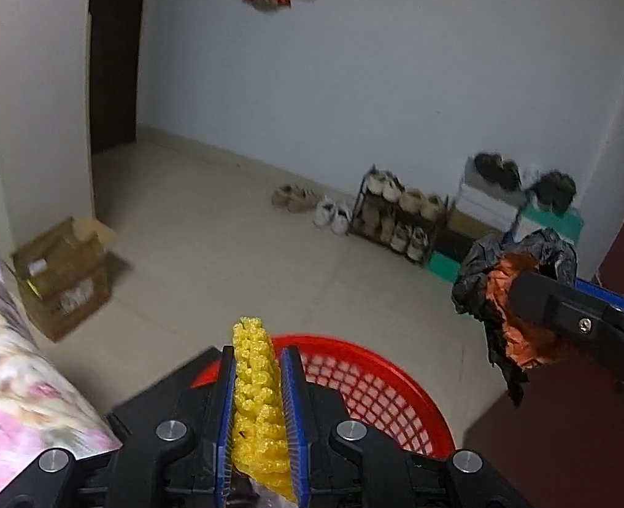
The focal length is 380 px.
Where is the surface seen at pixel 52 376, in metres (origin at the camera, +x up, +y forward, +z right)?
(-0.085, 0.208, -0.178)

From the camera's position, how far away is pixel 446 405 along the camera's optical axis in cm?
110.2

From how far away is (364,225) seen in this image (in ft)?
5.748

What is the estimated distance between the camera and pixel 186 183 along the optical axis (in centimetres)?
184.3

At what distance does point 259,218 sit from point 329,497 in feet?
5.533

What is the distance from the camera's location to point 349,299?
4.629 feet

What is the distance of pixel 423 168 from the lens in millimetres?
1753

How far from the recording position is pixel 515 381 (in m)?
0.153

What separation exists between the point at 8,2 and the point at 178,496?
994 millimetres

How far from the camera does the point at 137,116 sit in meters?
2.177

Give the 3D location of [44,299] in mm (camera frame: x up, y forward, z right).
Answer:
(-119, 823, -709)

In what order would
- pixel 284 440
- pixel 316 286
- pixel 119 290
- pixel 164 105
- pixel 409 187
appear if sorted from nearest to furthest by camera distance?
pixel 284 440
pixel 119 290
pixel 316 286
pixel 409 187
pixel 164 105

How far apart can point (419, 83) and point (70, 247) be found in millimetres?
1546

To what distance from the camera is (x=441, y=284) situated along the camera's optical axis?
1635 millimetres

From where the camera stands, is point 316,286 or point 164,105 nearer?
point 316,286

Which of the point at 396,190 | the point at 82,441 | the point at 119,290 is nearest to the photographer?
the point at 82,441

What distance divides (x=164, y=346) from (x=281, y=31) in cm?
153.5

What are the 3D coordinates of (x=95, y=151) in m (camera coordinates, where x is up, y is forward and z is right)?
(0.634, 1.942, -1.275)

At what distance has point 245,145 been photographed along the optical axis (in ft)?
6.736

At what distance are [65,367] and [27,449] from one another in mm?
908

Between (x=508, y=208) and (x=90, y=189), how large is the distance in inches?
63.56

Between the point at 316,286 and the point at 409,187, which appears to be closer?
the point at 316,286

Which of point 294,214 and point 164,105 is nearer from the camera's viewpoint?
point 294,214
